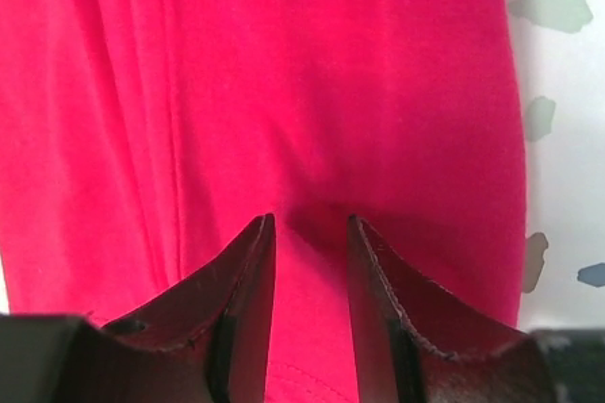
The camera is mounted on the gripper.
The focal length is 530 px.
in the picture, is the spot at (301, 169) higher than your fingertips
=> yes
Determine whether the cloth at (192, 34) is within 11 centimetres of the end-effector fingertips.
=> yes
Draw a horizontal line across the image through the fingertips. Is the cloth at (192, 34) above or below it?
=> above
